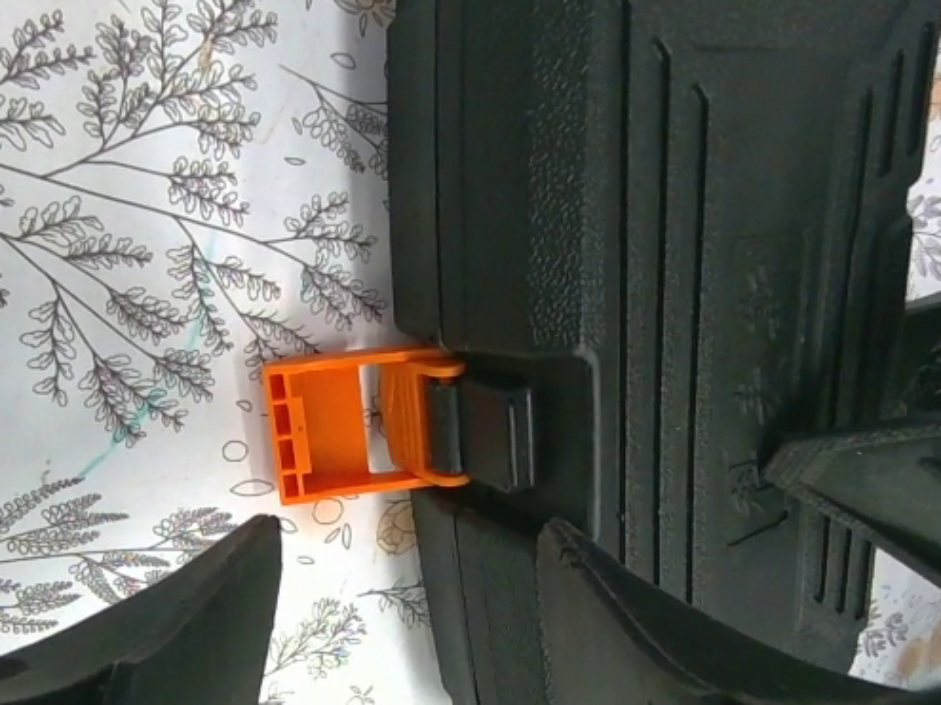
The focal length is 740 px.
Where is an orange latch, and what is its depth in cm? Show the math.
Location: (312, 392)
Endpoints: (361, 350), (376, 490)
Size in the image = √((376 - 361)² + (490 - 350)²) = 141 px
Physical size ≈ 3.7 cm
Distance from the camera = focal length · physical size / size in the image = 740 · 3.7 / 141 = 19.4 cm
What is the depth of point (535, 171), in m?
0.140
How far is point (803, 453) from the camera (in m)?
0.188
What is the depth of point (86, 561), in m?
0.172
